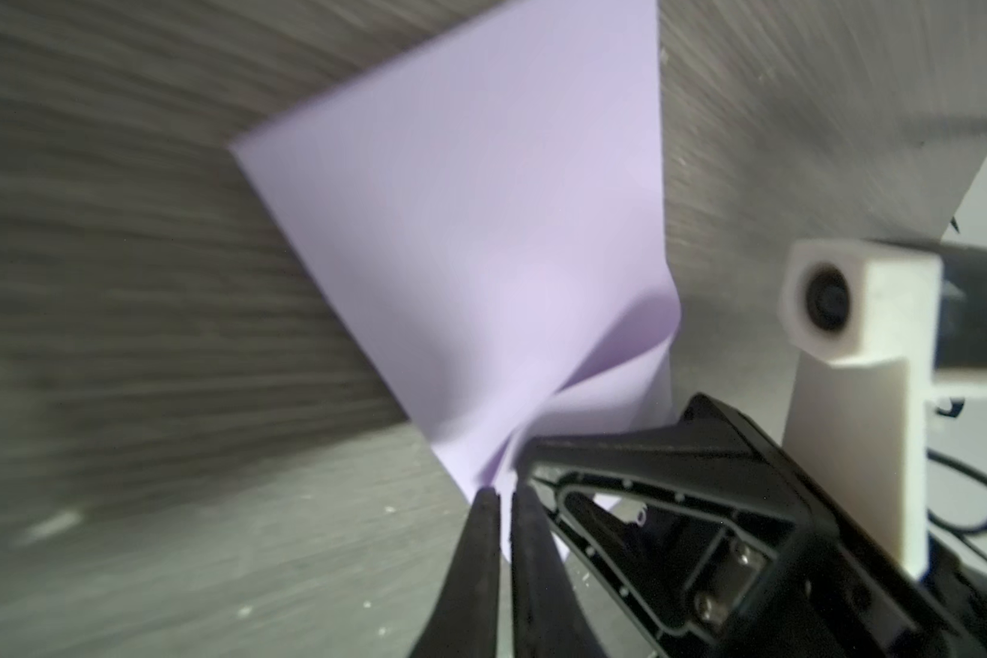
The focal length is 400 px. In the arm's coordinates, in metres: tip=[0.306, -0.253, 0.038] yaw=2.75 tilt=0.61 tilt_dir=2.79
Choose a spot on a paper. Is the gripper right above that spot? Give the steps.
Paper: pixel (458, 186)
Spot straight below the gripper: (445, 444)
Error right in the image ≈ 0.006 m
Error up in the image ≈ 0.066 m
Image right, in the arm's axes = (cos(yaw), sin(yaw)) = (cos(2.75), sin(2.75)) = (-0.924, 0.382)
Image up, in the arm's axes = (-sin(yaw), cos(yaw)) = (-0.382, -0.924)
Move = error right × image right + error up × image up = 0.006 × (-0.924, 0.382) + 0.066 × (-0.382, -0.924) = (-0.031, -0.059) m
Target = tip + move = (0.306, -0.253) + (-0.031, -0.059) = (0.275, -0.312) m
Length of the move = √((-0.031)² + (-0.059)²) = 0.067 m
Lined up (within 0.02 m)? 0.067 ≥ 0.02, so no
